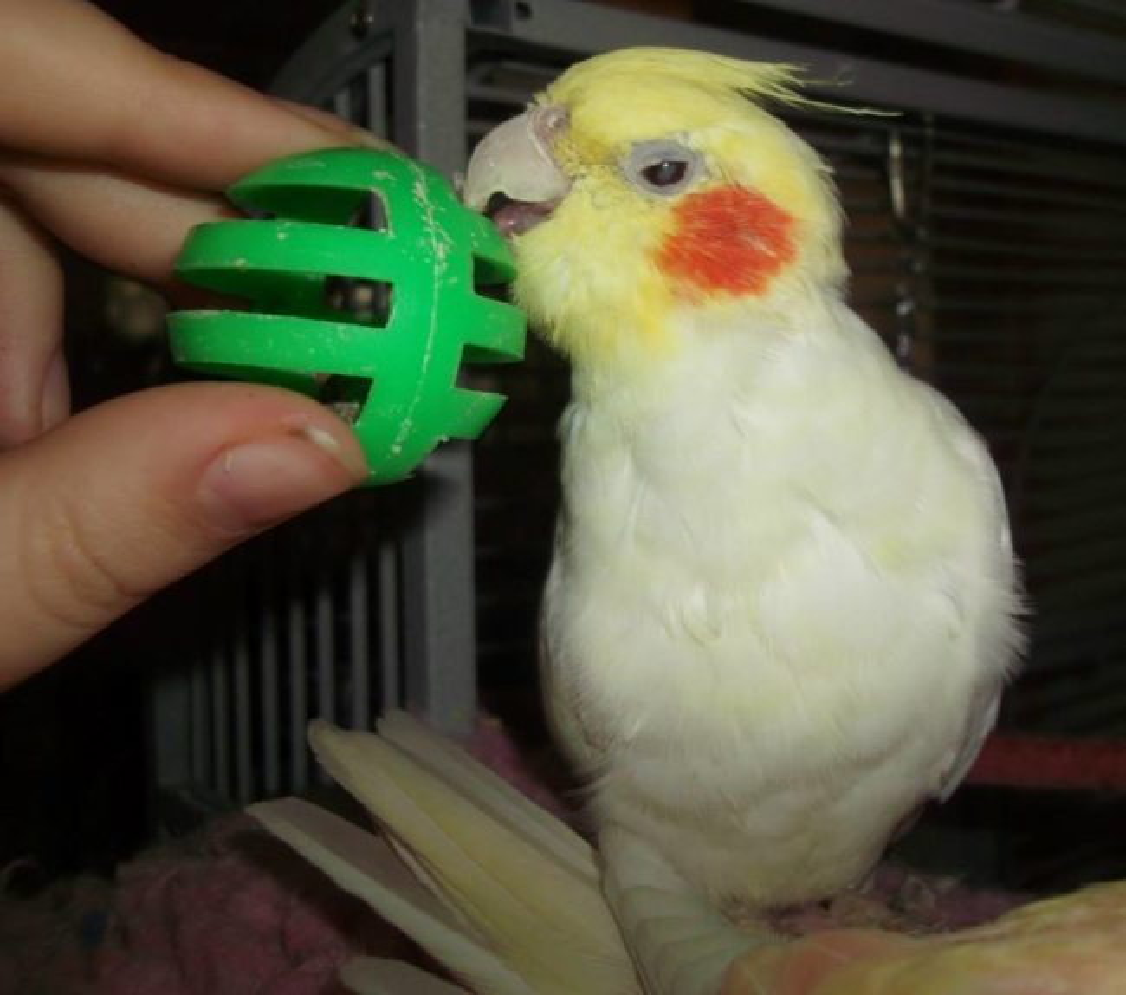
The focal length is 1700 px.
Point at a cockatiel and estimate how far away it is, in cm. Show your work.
Location: (742, 486)
Endpoints: (638, 49), (839, 888)
Apparent size = √((839 − 638)² + (888 − 49)²) = 863 px
True size ≈ 11.1 cm
Distance = focal length × true size / apparent size = 1700 × 11.1 / 863 = 21.9 cm
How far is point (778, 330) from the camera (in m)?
0.22
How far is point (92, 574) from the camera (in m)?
0.18
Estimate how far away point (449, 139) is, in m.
0.26
